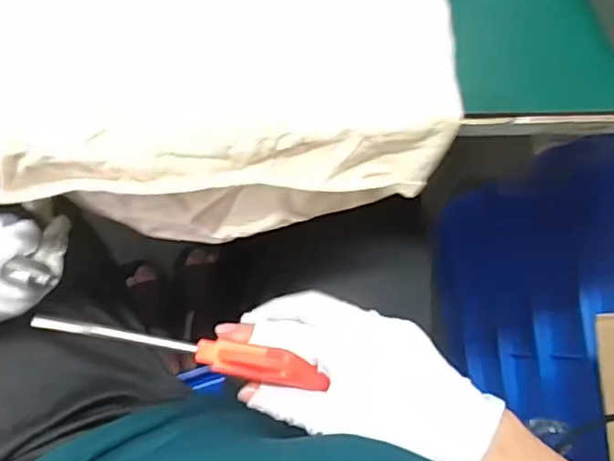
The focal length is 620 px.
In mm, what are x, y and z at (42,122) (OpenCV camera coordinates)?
(-134, -55, 306)

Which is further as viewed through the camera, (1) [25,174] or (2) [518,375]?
(2) [518,375]

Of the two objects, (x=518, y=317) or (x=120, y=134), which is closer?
(x=120, y=134)

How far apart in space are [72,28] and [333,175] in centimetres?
15.8

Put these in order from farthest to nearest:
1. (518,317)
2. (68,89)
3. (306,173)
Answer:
(518,317)
(306,173)
(68,89)

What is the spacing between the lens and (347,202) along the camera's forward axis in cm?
38.3

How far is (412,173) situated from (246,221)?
4.02 inches

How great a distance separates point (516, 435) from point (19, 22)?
12.93 inches

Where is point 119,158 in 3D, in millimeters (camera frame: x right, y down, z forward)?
(-98, -37, 317)

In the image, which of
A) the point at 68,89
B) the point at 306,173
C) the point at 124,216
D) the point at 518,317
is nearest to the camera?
the point at 68,89

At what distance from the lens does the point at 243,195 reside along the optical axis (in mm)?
368

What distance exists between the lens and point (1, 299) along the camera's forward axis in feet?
1.235

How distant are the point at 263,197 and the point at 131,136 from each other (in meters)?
0.087

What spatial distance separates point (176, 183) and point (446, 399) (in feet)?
0.618

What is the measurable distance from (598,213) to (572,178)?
0.054m

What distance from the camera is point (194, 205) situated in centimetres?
36.3

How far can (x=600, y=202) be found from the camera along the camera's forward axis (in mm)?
703

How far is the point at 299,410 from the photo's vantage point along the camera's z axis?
332 mm

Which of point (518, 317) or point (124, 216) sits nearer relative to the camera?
point (124, 216)

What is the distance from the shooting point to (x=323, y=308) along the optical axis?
0.359m

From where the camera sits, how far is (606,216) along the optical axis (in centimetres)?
69.5

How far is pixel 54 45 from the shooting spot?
30.5cm

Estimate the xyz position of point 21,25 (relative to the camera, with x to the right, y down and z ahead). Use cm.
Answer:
(-14.1, -10.1, 29.9)
